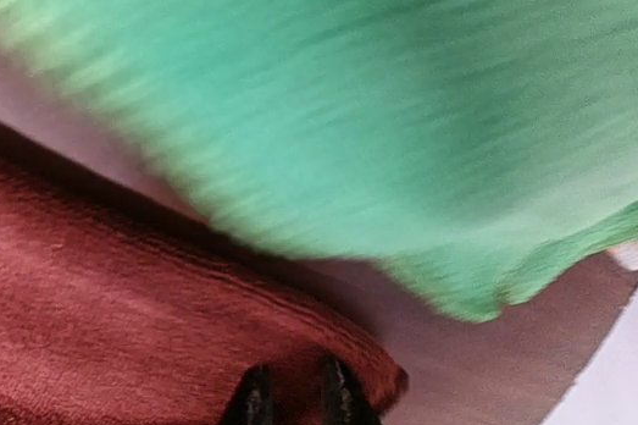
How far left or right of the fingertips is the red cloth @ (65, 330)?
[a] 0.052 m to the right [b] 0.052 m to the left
b

